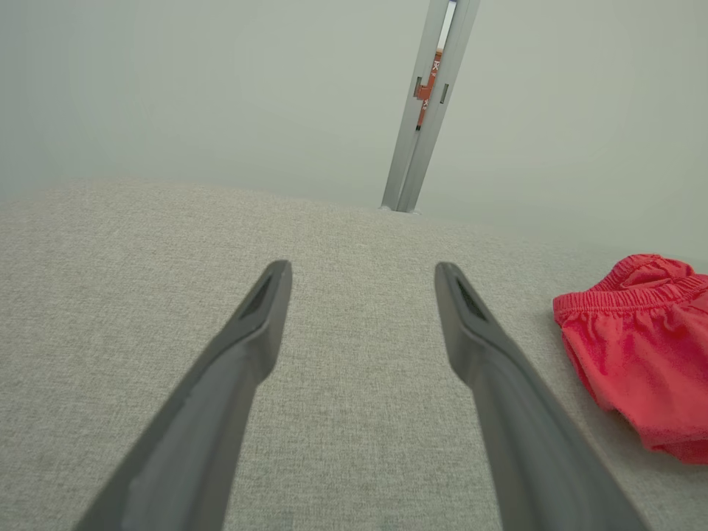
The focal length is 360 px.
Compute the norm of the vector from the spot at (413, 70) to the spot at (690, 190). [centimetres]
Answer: About 72.4 centimetres
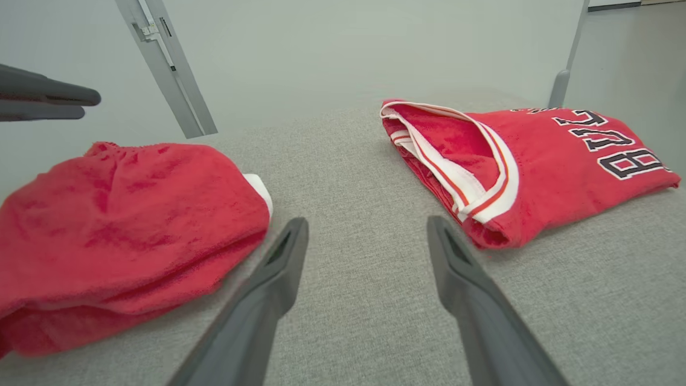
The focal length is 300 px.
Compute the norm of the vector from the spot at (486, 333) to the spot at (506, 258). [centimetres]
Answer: About 15.9 centimetres
